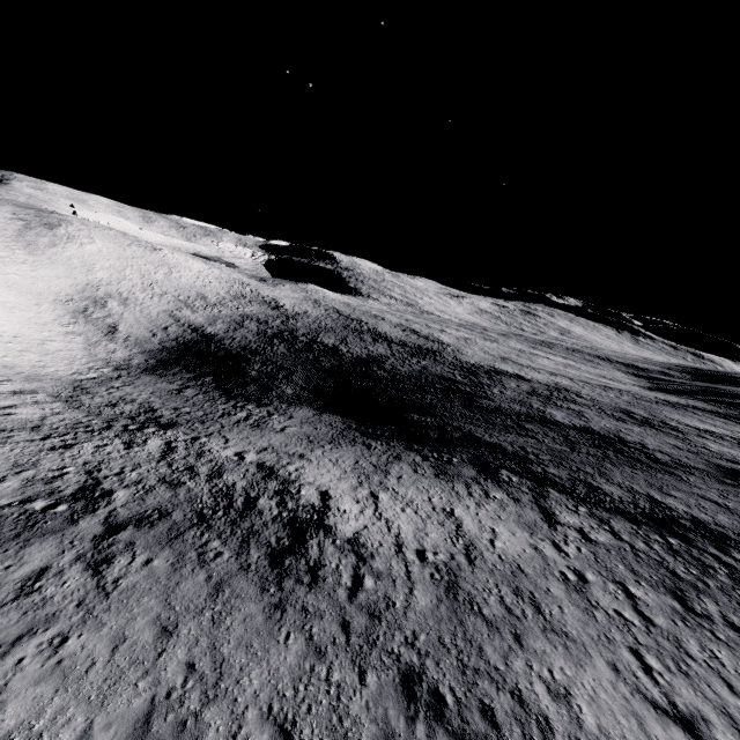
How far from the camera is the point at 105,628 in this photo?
9570 mm

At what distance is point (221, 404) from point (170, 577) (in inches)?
1180

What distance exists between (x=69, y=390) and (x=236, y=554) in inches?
1354

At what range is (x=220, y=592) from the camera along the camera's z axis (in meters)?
11.5

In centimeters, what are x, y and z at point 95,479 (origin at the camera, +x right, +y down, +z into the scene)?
(-1332, 530, 1795)

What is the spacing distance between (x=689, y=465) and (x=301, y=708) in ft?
124

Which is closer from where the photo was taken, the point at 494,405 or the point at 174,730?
the point at 174,730

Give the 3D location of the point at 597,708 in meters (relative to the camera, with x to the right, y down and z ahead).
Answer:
(5.82, 8.67, 9.48)

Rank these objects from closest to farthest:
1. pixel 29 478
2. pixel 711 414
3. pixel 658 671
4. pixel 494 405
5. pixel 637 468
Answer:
pixel 658 671, pixel 29 478, pixel 637 468, pixel 494 405, pixel 711 414

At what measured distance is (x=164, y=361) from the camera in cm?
5631

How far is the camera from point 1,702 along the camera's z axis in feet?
24.5

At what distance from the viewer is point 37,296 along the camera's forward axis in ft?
197

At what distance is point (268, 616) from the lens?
1081 centimetres

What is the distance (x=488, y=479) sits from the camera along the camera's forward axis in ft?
81.7

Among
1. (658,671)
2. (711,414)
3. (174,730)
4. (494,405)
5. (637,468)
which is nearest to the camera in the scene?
(174,730)

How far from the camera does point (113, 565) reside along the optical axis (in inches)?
472

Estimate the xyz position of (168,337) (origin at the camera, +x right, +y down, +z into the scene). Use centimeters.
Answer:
(-3555, -581, 6519)

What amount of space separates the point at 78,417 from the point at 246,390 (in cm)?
1975

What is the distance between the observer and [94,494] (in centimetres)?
1642

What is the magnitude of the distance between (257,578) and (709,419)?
68.3m

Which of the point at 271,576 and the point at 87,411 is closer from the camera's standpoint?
the point at 271,576

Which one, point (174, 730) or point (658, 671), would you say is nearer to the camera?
point (174, 730)

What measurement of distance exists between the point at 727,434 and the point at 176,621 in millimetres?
62146
